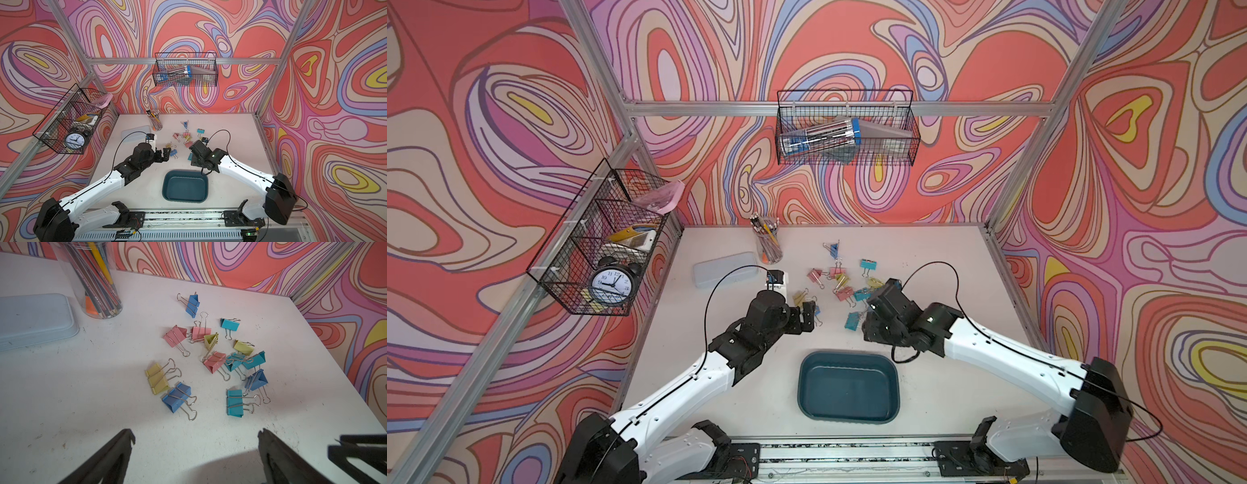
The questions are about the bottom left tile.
**Question:** Gripper needs to face the pale grey lidded case at x=36, y=319. What's the shift across and up/down? Give it in cm.
**Answer:** left: 27.4 cm, up: 4.2 cm

